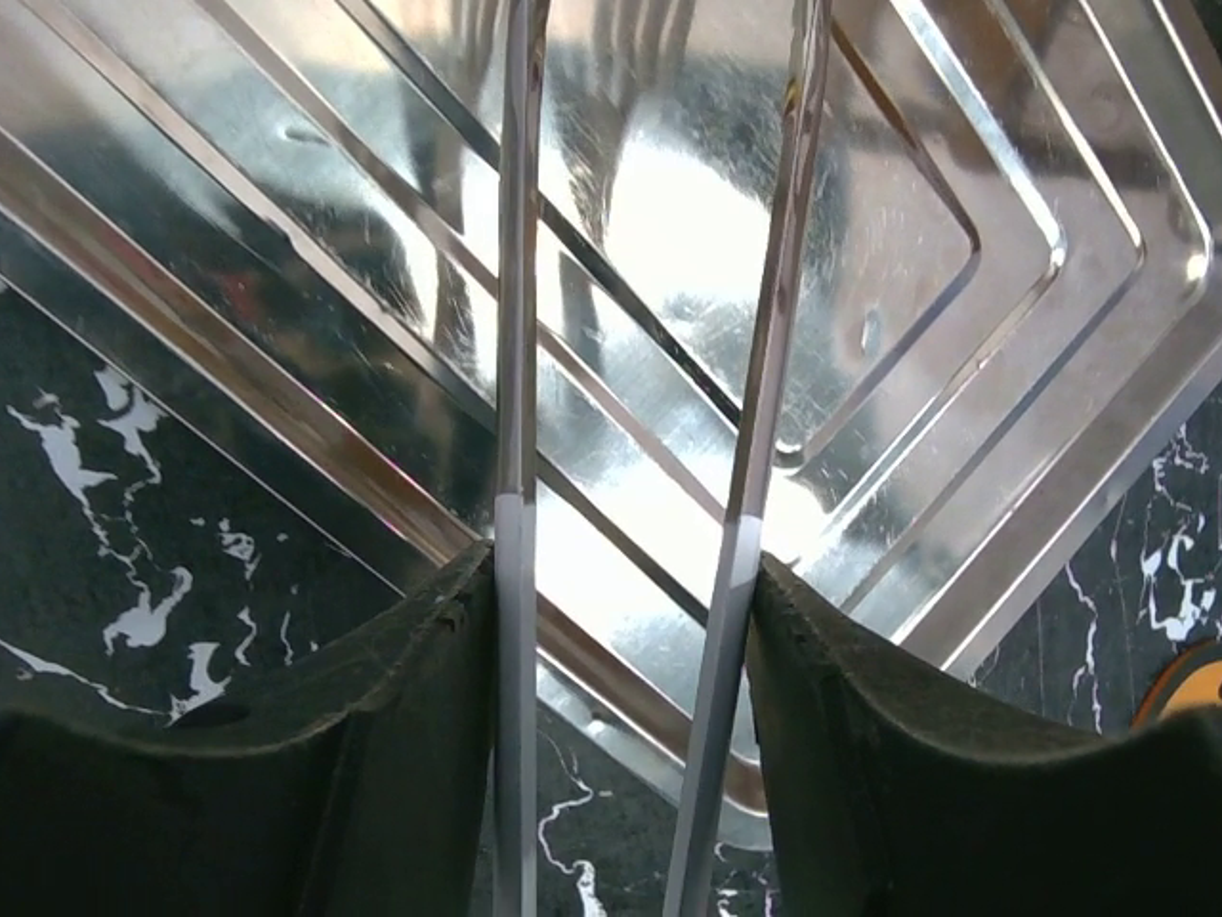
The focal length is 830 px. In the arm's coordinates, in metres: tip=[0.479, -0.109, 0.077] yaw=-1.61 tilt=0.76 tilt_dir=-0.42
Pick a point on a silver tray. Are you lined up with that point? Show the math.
Silver tray: pixel (197, 161)
Spot straight below the gripper: (545, 497)
Gap right in the image ~ -0.072 m
Gap up in the image ~ 0.075 m
Image right, in the arm's axes = (cos(yaw), sin(yaw)) = (cos(-1.61), sin(-1.61)) = (-0.039, -0.999)
Image up, in the arm's axes = (-sin(yaw), cos(yaw)) = (0.999, -0.039)
Move = gap right * image right + gap up * image up = -0.072 * (-0.039, -0.999) + 0.075 * (0.999, -0.039) = (0.078, 0.069) m
New position = tip + move = (0.479, -0.109) + (0.078, 0.069) = (0.557, -0.040) m
Length of the move = sqrt(0.078**2 + 0.069**2) = 0.104 m
Lined up (within 0.02 m)? 0.104 >= 0.02, so no
